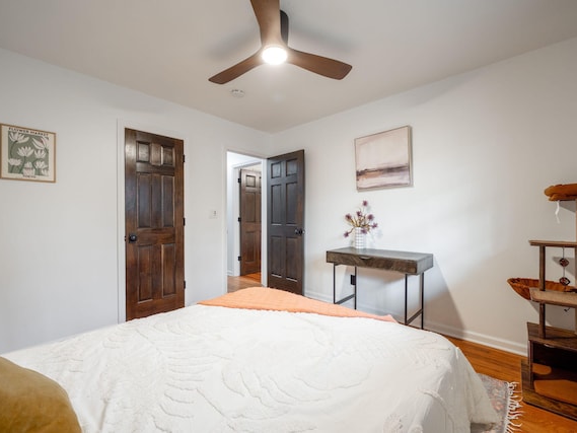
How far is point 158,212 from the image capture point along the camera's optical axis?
2953mm

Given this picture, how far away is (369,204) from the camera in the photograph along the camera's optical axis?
3.14 m

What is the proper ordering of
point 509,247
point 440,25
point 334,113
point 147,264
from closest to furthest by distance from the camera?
point 440,25 → point 509,247 → point 147,264 → point 334,113

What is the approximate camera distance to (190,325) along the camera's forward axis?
54.4 inches

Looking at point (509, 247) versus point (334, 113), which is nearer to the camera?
point (509, 247)

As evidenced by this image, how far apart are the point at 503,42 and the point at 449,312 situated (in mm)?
2325

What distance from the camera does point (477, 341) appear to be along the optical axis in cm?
244

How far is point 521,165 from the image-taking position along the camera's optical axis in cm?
224

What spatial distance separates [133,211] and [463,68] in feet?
11.4

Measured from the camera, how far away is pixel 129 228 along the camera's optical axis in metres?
2.75

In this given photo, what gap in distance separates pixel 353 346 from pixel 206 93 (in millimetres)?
2803

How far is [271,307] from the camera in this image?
5.34 ft

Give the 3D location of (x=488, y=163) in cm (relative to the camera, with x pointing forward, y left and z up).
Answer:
(238, -176, 47)

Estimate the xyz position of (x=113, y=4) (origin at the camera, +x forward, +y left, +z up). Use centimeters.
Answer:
(166, 110, 133)

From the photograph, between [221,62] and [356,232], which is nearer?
[221,62]

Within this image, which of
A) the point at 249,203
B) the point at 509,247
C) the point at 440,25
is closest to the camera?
the point at 440,25

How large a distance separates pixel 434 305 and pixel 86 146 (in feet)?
12.2

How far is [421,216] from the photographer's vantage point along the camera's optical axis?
2.75 meters

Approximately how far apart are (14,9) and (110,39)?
510 millimetres

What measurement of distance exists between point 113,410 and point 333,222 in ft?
9.70

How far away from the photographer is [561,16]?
5.93 feet

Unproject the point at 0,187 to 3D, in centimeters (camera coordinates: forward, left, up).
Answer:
(209, 228, 23)

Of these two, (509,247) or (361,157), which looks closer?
(509,247)
